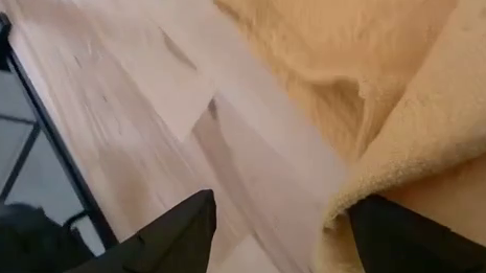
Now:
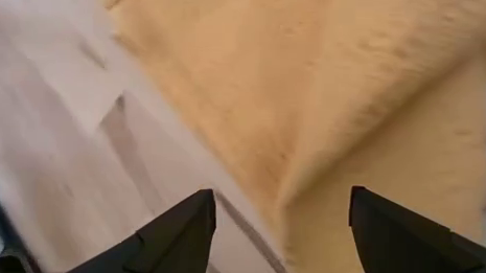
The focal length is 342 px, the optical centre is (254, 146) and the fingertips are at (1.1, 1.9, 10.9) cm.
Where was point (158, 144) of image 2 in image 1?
[255, 156]
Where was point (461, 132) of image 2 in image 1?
out of view
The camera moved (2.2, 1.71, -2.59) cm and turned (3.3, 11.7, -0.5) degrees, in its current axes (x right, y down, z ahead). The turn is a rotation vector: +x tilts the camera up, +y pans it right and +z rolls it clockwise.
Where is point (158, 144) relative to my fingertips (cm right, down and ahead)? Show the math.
In image 1: (255, 156)
Lens distortion: small
With the camera's turn undone = (255, 156) rotated by (-3.3, -11.7, 0.5) degrees = (184, 176)
Disparity in y = 176 - 144 = 32 px
Pixels from centre = 176 - 146 = 30 px
Depth = (focal length * move down - pixels from centre * move ahead) / disparity = (342 * 1.71 - 30 * (-2.59)) / 32 = (584.82 - (-77.7)) / 32 = 662.52 / 32 = 20.7 cm
Right of the camera = (x - centre x) * depth / focal length = (158 - 254) * 20.7 / 342 = -5.8 cm
Down from the camera = (y - centre y) * depth / focal length = (144 - 146) * 20.7 / 342 = -0.1 cm
Offset = (right, down, depth) - fingertips = (-5.8, -0.1, 20.7) - (1.1, 1.9, 10.9) = (-6.9, -2.0, 9.8) cm
If I closed now, would that point be between the fingertips? no
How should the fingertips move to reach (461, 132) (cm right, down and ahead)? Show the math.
In image 1: out of view, so can't triangulate
Depth by eye: about 14.4 cm
Right of the camera = (x - centre x) * depth / focal length = (461 - 254) * 14.4 / 342 = 8.7 cm
Down from the camera = (y - centre y) * depth / focal length = (132 - 146) * 14.4 / 342 = -0.6 cm
Offset = (right, down, depth) - fingertips = (8.7, -0.6, 14.4) - (1.1, 1.9, 10.9) = (7.6, -2.5, 3.5) cm
If I closed now, would that point be between the fingertips? no
